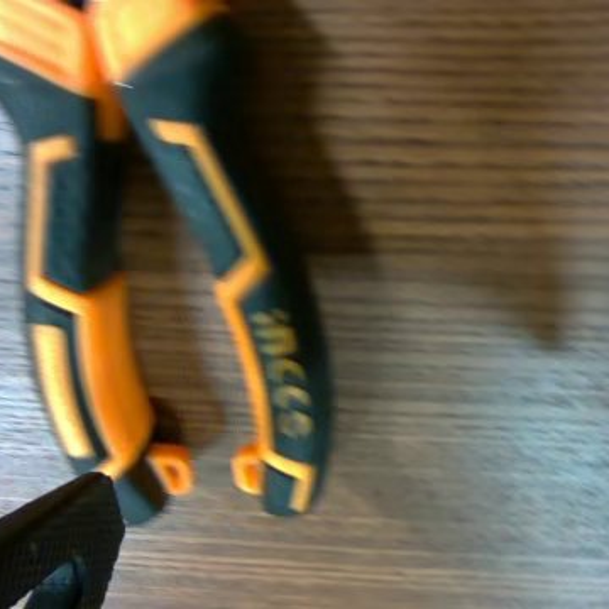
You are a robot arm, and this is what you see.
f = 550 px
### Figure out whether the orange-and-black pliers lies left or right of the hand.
left

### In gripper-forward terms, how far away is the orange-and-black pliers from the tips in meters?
0.017

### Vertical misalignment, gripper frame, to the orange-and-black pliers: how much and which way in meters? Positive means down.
-0.069

